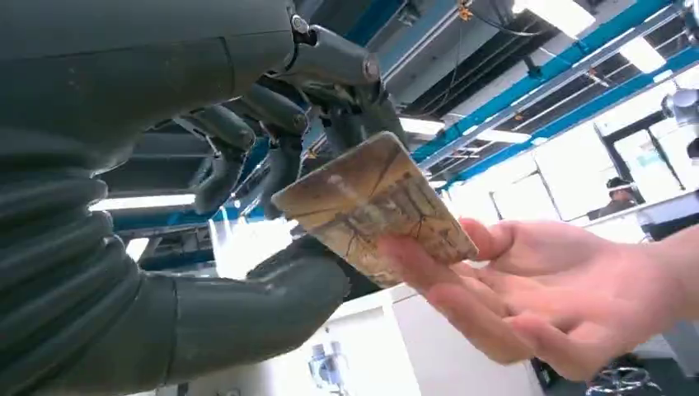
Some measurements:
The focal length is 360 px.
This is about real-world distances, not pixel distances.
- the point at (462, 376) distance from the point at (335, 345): 40.7 cm
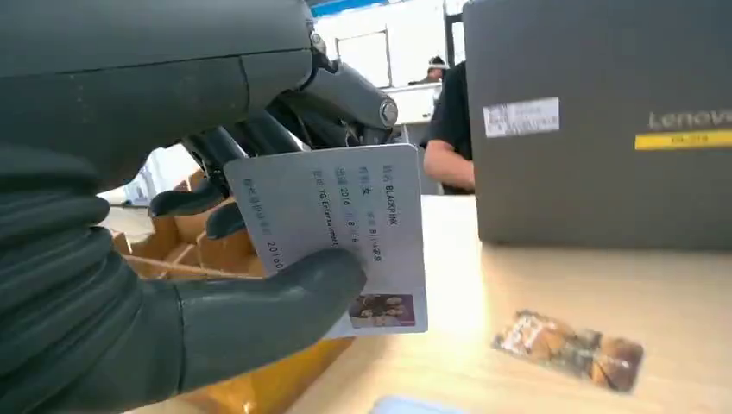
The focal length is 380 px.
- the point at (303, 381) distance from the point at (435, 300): 15.0 cm
